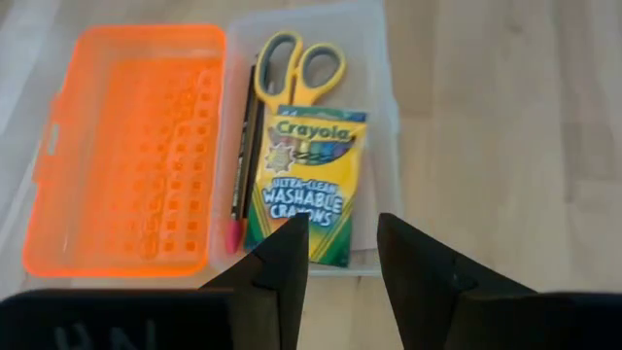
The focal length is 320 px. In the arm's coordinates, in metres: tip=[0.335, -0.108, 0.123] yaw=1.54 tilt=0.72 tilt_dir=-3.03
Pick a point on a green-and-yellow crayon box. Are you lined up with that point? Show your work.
Green-and-yellow crayon box: pixel (309, 190)
Where the gripper would land, going straight down: (350, 261)
Gap right in the picture: about -0.024 m
Gap up in the picture: about 0.045 m
Picture right, in the arm's axes = (cos(yaw), sin(yaw)) = (cos(1.54), sin(1.54)) = (0.031, 1.000)
Picture up, in the arm's axes = (-sin(yaw), cos(yaw)) = (-1.000, 0.031)
Move = gap right * picture right + gap up * picture up = -0.024 * (0.031, 1.000) + 0.045 * (-1.000, 0.031) = (-0.046, -0.023) m
New position = tip + move = (0.335, -0.108) + (-0.046, -0.023) = (0.289, -0.131) m
Length of the move = sqrt((-0.046)^2 + (-0.023)^2) = 0.051 m
Lined up (within 0.02 m)? 0.051 >= 0.02, so no
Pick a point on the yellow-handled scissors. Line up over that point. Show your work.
Yellow-handled scissors: pixel (299, 66)
Where the gripper would land, going straight down: (350, 261)
Gap right in the picture: about -0.036 m
Gap up in the picture: about 0.166 m
Picture right, in the arm's axes = (cos(yaw), sin(yaw)) = (cos(1.54), sin(1.54)) = (0.031, 1.000)
Picture up, in the arm's axes = (-sin(yaw), cos(yaw)) = (-1.000, 0.031)
Move = gap right * picture right + gap up * picture up = -0.036 * (0.031, 1.000) + 0.166 * (-1.000, 0.031) = (-0.167, -0.031) m
New position = tip + move = (0.335, -0.108) + (-0.167, -0.031) = (0.168, -0.139) m
Length of the move = sqrt((-0.167)^2 + (-0.031)^2) = 0.170 m
Lined up to begin with (within 0.02 m)? 0.170 >= 0.02, so no
